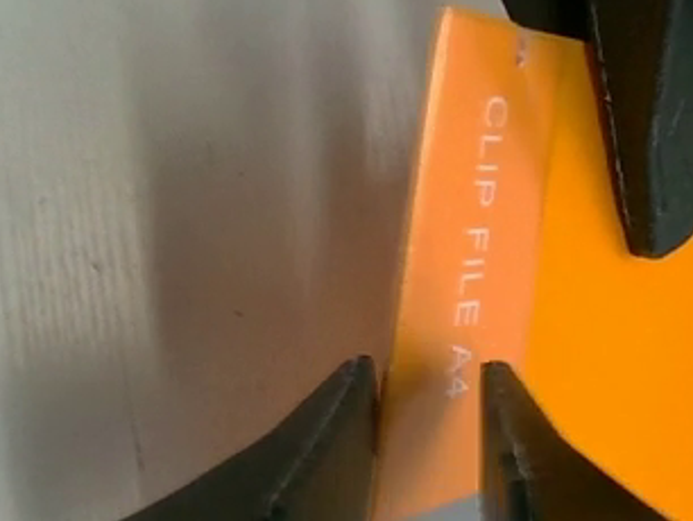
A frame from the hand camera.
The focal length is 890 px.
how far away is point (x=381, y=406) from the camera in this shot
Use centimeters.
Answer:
I'd estimate 15.1 centimeters.
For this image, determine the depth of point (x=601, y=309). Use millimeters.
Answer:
Around 181 millimeters.
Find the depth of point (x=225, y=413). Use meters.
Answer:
It's about 0.222 meters away.
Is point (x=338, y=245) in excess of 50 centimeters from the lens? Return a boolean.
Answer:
false
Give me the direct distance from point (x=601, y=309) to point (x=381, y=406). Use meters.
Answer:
0.057 meters or so.
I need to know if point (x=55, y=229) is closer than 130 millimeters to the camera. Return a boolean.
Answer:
false
